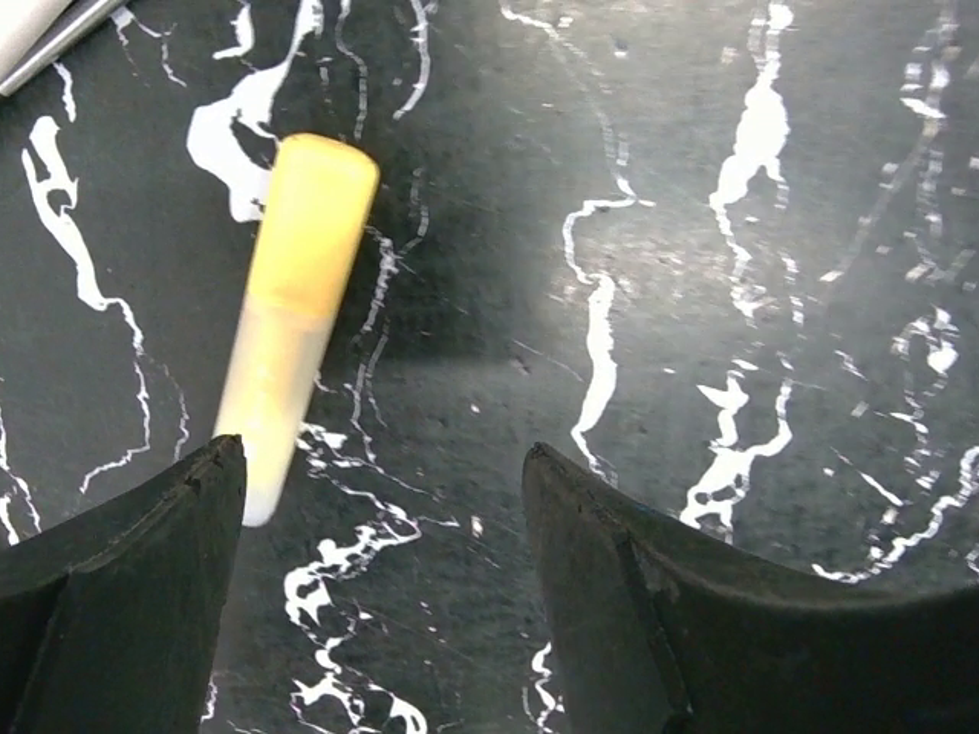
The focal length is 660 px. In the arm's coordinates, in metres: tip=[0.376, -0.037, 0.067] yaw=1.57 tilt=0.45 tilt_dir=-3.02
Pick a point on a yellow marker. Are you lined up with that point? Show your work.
Yellow marker: at (325, 175)
Going straight down, the gripper lands at: (393, 366)
Gap right in the image ~ -0.015 m
Gap up in the image ~ 0.056 m
Image right, in the arm's axes = (cos(yaw), sin(yaw)) = (cos(1.57), sin(1.57)) = (0.001, 1.000)
Image up, in the arm's axes = (-sin(yaw), cos(yaw)) = (-1.000, 0.001)
Move = gap right * image right + gap up * image up = -0.015 * (0.001, 1.000) + 0.056 * (-1.000, 0.001) = (-0.056, -0.015) m
Goal = tip + move = (0.376, -0.037) + (-0.056, -0.015) = (0.320, -0.052) m
Length of the move = sqrt((-0.056)**2 + (-0.015)**2) = 0.058 m
Lined up (within 0.02 m)? 0.058 >= 0.02, so no
